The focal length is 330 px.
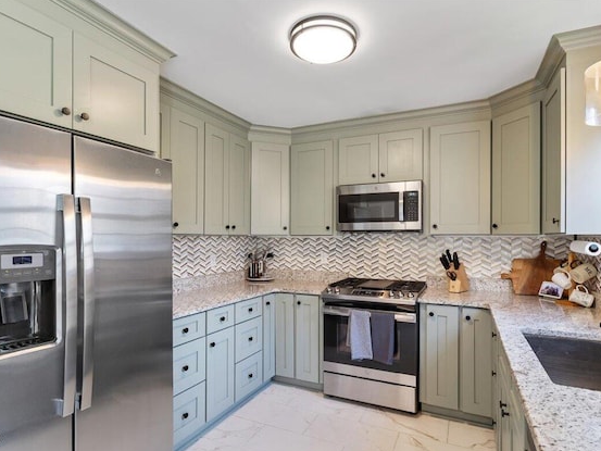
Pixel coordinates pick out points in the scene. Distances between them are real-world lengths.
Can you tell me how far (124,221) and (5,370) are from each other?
2.19 feet

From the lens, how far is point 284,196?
332 centimetres

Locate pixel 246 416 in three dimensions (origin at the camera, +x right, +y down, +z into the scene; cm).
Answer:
(-40, 144, 252)

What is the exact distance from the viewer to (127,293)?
5.11 feet

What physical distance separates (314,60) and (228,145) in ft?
4.48

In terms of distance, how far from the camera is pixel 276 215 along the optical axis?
10.8 feet

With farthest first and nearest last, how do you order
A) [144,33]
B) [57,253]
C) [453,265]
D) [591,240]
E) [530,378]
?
[453,265] → [591,240] → [144,33] → [57,253] → [530,378]

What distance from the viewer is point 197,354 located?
2.21 m

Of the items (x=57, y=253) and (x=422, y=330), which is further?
(x=422, y=330)

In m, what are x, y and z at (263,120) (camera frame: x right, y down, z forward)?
(-0.34, -0.97, 3.09)

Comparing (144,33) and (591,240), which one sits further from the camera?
(591,240)

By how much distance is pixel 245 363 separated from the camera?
8.78 feet

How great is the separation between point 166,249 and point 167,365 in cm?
62

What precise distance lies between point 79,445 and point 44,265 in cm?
75

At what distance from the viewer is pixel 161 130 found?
229cm

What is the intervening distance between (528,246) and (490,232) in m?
0.42

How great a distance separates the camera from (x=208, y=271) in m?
3.12

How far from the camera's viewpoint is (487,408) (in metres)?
2.30

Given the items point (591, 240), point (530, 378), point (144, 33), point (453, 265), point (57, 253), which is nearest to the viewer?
point (530, 378)

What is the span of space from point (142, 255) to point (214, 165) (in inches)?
52.0

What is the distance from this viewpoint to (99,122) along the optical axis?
62.6 inches

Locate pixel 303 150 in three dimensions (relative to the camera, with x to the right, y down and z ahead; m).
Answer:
(0.04, -0.74, 3.29)

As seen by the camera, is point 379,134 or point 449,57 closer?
point 449,57
